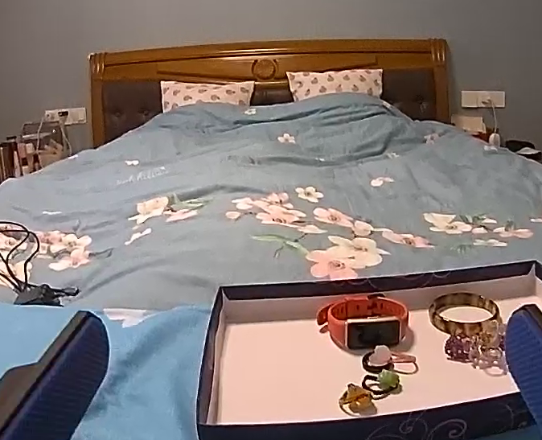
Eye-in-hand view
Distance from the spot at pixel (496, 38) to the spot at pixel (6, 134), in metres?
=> Measured in 3D, the distance from the spot at pixel (6, 134) to the spot at pixel (496, 38) is 2.773 m.
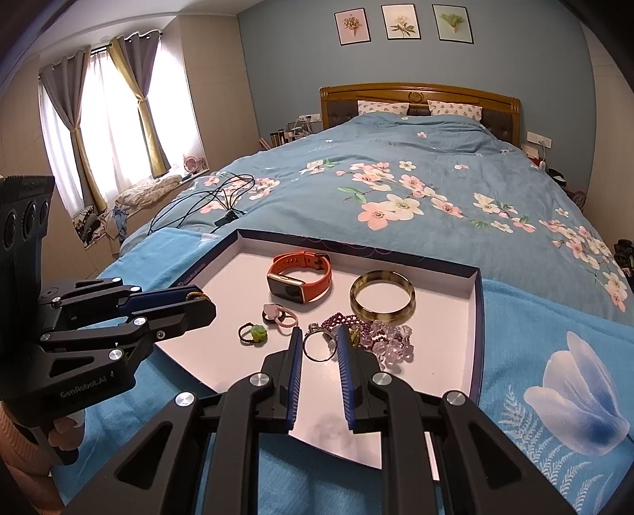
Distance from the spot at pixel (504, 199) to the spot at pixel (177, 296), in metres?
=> Measured in 3D, the distance from the spot at pixel (177, 296) to the spot at pixel (504, 199) is 0.859 m.
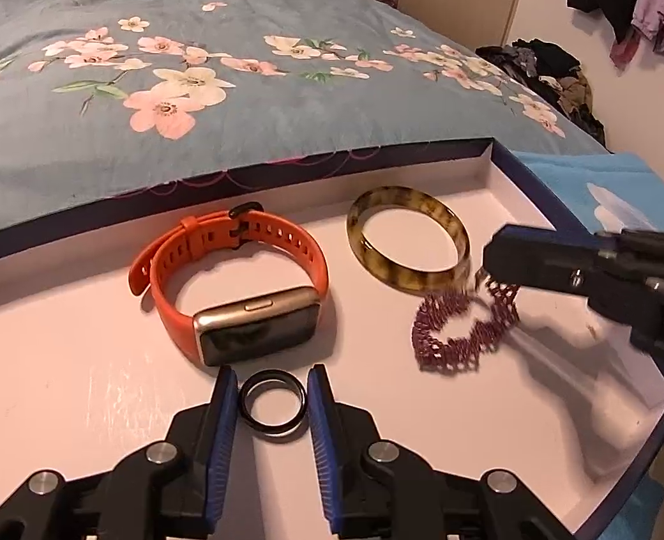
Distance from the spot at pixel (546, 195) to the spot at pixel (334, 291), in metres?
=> Measured in 3D, the distance from the spot at pixel (334, 291) to the spot at pixel (546, 195) is 0.141 m.
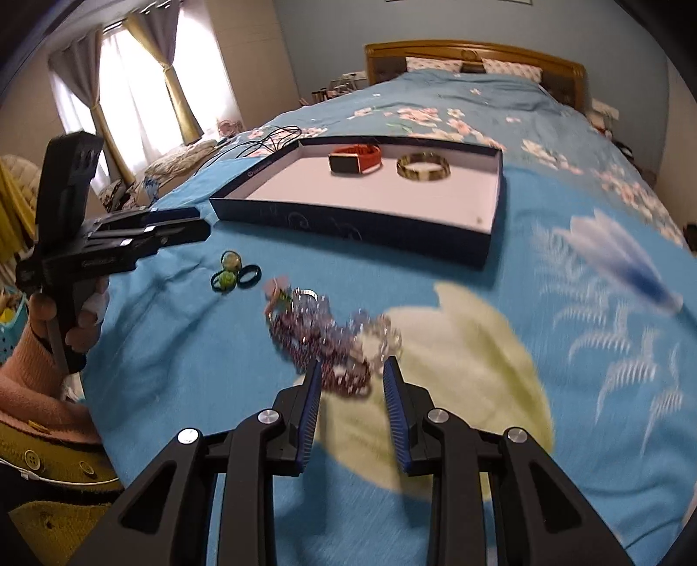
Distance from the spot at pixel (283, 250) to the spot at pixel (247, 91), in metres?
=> Measured in 3D, the distance from the spot at pixel (247, 91) to the spot at pixel (283, 250) is 2.671 m.
